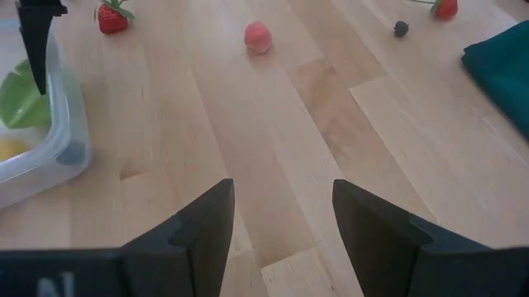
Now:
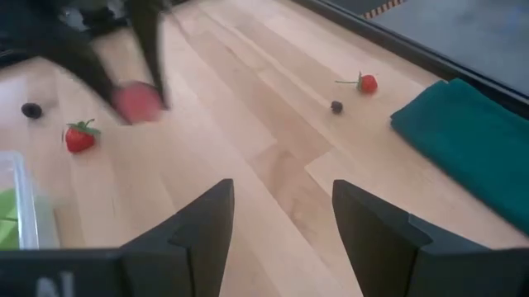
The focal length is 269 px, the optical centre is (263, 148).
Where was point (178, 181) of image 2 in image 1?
[210, 79]
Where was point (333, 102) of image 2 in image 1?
[398, 23]
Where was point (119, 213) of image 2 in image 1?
[148, 101]
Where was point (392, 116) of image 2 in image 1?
[465, 50]
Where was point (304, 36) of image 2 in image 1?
out of view
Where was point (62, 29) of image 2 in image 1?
moved
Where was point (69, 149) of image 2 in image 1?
[101, 29]
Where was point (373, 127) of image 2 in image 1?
[438, 59]
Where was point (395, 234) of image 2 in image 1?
on the gripper
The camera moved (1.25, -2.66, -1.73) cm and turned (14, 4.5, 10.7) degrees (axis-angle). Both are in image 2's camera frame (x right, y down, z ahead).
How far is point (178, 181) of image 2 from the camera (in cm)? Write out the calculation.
In image 1: (210, 79)
Lens distortion: small
Without the rotation = (210, 79) rotated by (-14, -4.5, -10.7) degrees = (184, 158)
Parallax in y = 158 − 181 = -23 px
Pixels from centre = 158 − 148 = 10 px
Depth = (focal length × move down − pixels from centre × move ahead) ÷ parallax = (269 × (-2.66) − 10 × (-1.73)) ÷ (-23) = (-715.54 − (-17.3)) ÷ (-23) = -698.24 ÷ (-23) = 30.4 cm
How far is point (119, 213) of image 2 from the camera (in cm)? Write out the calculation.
In image 1: (148, 101)
Lens distortion: small
Without the rotation = (148, 101) rotated by (-14, -4.5, -10.7) degrees = (122, 191)
Parallax in y = 191 − 213 = -22 px
Pixels from centre = 191 − 148 = 43 px
Depth = (focal length × move down − pixels from centre × move ahead) ÷ parallax = (269 × (-2.66) − 43 × (-1.73)) ÷ (-22) = (-715.54 − (-74.39)) ÷ (-22) = -641.15 ÷ (-22) = 29.1 cm
